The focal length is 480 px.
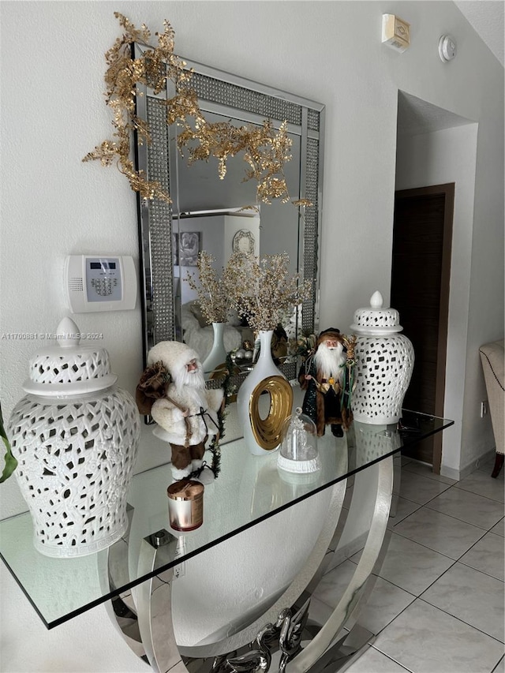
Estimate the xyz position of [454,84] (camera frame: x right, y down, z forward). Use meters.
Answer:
(1.05, -1.31, 2.49)

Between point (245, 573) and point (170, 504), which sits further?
point (245, 573)

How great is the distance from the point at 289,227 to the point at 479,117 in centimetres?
184

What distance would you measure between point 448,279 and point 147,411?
252 centimetres

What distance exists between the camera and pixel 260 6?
153cm

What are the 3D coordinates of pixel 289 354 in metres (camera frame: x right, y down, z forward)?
(0.13, 0.07, 1.72)

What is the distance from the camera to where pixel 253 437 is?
143 cm

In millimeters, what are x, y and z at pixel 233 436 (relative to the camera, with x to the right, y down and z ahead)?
(-63, 340, 1629)

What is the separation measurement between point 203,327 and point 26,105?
0.72 m

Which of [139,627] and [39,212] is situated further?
[139,627]

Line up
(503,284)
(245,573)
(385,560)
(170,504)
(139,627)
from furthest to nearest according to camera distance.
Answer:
(503,284), (385,560), (245,573), (139,627), (170,504)

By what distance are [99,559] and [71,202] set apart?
2.68 feet

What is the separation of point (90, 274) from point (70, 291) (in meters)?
0.07

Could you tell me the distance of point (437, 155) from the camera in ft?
9.96

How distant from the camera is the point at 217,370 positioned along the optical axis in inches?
59.0

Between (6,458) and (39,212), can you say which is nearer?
(6,458)

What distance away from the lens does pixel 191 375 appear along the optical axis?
115cm

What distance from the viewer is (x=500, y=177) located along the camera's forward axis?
10.3 feet

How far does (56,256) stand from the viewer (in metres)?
1.16

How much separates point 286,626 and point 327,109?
185 cm

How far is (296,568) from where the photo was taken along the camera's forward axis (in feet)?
6.73

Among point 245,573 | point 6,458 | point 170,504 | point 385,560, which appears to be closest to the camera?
point 6,458

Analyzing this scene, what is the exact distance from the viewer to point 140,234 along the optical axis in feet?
4.21
